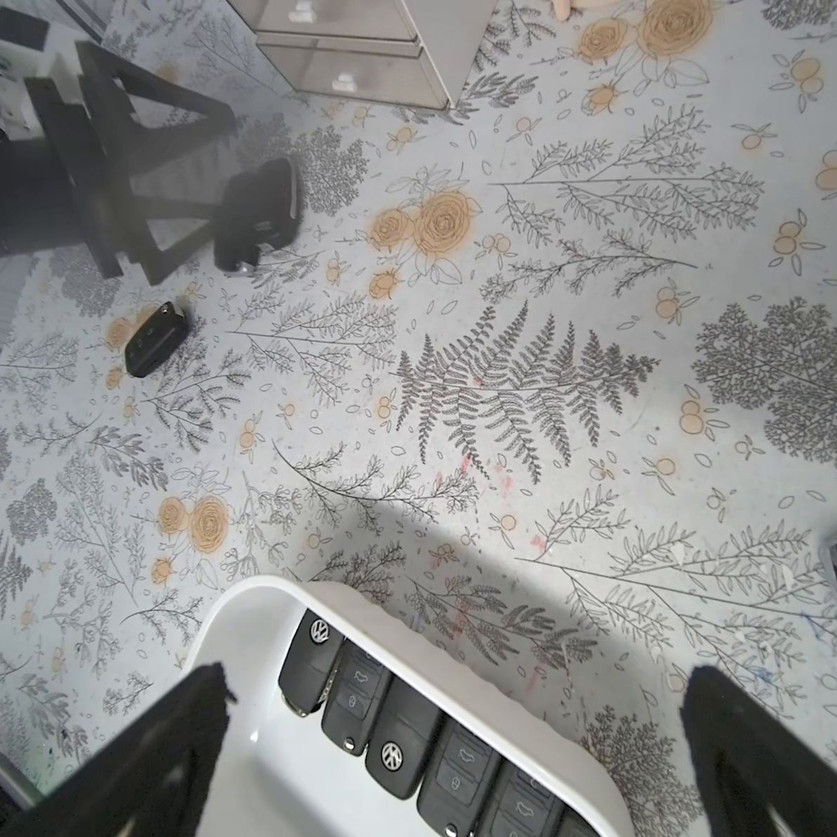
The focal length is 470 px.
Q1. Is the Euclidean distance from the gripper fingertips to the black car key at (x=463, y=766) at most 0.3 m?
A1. Yep.

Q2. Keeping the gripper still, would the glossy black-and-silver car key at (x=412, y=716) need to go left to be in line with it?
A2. Nope.

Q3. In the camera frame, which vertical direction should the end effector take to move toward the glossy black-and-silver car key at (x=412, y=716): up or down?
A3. Down.

